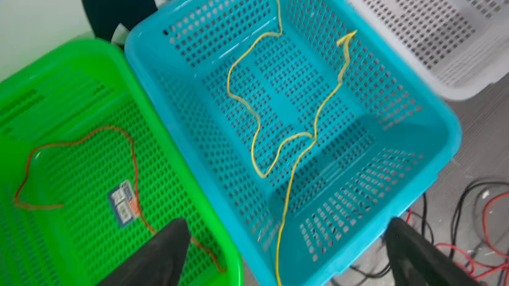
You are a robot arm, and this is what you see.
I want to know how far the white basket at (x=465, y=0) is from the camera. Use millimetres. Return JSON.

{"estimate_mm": 367}

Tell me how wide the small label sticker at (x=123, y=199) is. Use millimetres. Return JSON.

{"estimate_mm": 34}

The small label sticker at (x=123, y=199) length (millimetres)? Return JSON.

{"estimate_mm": 53}

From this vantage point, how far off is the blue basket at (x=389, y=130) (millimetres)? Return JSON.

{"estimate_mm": 302}

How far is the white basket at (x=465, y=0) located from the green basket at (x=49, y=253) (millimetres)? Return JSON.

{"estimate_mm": 740}

